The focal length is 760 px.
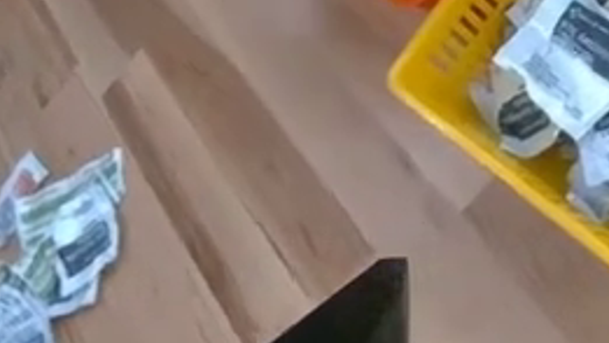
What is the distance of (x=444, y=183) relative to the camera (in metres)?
0.359

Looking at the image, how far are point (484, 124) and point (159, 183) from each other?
22.3cm

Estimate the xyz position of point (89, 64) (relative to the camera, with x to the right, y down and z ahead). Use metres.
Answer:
(-0.142, -0.073, 0.550)

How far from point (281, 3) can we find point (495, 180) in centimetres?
18.3

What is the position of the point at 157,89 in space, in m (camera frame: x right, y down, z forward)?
(-0.089, -0.052, 0.501)

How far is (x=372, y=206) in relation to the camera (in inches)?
15.01

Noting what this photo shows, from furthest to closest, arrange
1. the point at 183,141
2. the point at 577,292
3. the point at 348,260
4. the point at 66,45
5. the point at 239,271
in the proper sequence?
the point at 66,45
the point at 183,141
the point at 239,271
the point at 348,260
the point at 577,292

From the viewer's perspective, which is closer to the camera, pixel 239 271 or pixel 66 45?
pixel 239 271

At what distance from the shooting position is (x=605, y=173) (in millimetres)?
263

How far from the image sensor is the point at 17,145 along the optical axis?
57.4 centimetres

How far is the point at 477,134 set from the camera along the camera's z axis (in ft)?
1.012

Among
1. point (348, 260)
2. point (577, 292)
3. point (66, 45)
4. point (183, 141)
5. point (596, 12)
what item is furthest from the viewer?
point (66, 45)

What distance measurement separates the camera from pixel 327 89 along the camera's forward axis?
0.418 m

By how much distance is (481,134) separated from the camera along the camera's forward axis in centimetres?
31.4

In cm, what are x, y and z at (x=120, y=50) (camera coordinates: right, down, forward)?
(-11.8, -8.1, 53.3)

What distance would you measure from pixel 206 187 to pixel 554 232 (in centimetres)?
21.2

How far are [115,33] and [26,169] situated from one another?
0.110 metres

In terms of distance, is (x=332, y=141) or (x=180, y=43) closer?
(x=332, y=141)

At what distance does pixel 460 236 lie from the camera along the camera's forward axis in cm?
34.7

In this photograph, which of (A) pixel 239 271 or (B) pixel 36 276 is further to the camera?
(B) pixel 36 276

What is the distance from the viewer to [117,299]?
474 mm

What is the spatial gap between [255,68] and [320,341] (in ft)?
1.263

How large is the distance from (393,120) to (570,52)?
0.398ft
